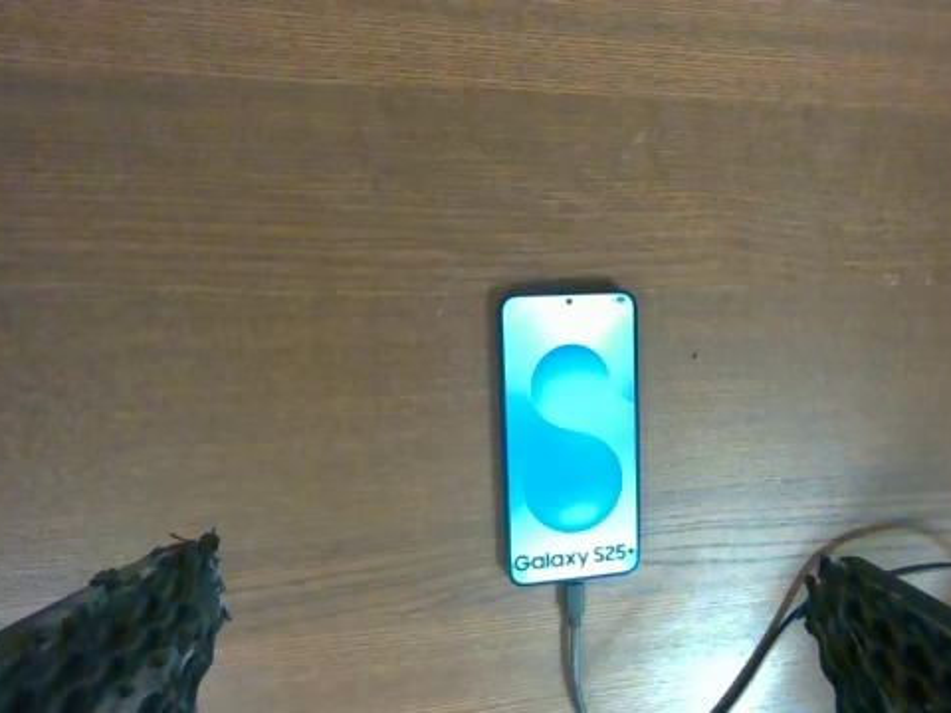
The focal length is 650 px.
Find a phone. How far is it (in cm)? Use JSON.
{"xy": [569, 333], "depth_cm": 34.1}
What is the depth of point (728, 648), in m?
0.39
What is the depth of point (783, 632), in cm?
39.6
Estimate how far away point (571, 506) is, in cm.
34.9
